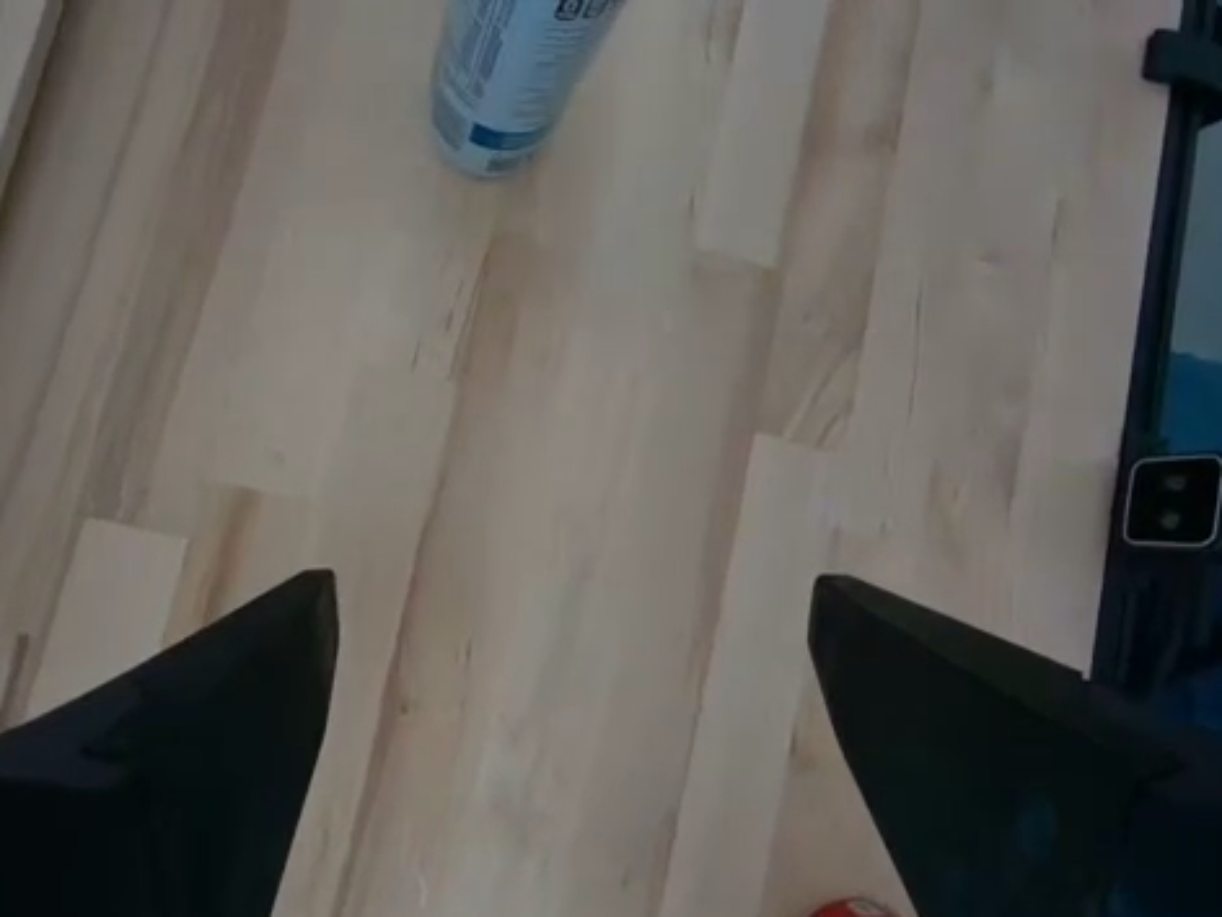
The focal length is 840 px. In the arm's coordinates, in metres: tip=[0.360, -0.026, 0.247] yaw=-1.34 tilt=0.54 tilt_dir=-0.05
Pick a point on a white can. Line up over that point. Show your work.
White can: at (521, 42)
Going straight down, the gripper lands at: (446, 620)
Error right in the picture ≈ 0.014 m
Error up in the picture ≈ 0.187 m
Picture right, in the arm's axes = (cos(yaw), sin(yaw)) = (cos(-1.34), sin(-1.34)) = (0.229, -0.973)
Picture up, in the arm's axes = (-sin(yaw), cos(yaw)) = (0.973, 0.229)
Move = error right × picture right + error up × picture up = 0.014 × (0.229, -0.973) + 0.187 × (0.973, 0.229) = (0.185, 0.029) m
Target = tip + move = (0.360, -0.026) + (0.185, 0.029) = (0.545, 0.003) m
Length of the move = √(0.185² + 0.029²) = 0.187 m
Lined up before moving (within 0.02 m)? 0.187 ≥ 0.02, so no
